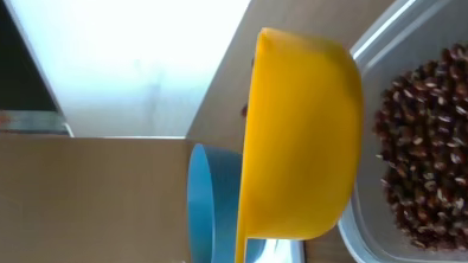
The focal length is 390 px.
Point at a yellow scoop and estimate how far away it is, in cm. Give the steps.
Pixel: (301, 152)
Edges: (244, 167), (353, 178)
Size in the image = √((353 - 244)² + (178 - 167)²) = 110 px
Physical size ≈ 3.0 cm
Depth = focal length · physical size / size in the image = 390 · 3.0 / 110 = 10.6 cm
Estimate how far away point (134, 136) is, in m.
1.26
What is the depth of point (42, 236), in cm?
111.1
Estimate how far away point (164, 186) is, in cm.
126.3
